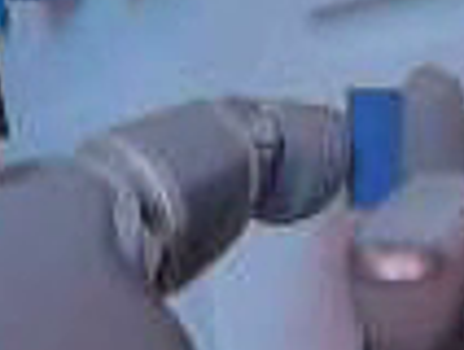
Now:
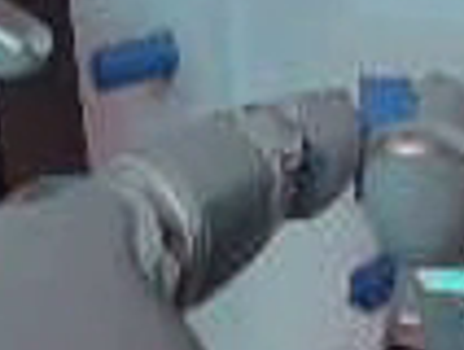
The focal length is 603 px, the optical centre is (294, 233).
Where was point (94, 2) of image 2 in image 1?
[19, 149]
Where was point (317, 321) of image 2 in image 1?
out of view
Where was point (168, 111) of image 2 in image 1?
hidden
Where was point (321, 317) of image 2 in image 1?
out of view
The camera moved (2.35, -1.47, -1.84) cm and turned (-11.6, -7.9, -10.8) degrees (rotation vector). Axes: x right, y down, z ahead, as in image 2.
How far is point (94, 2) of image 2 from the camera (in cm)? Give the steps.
In image 1: (19, 149)
Lens distortion: too large to triangulate
Depth ≈ 30.3 cm
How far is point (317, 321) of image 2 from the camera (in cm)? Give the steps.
In image 1: out of view, so can't triangulate
Depth ≈ 24.6 cm
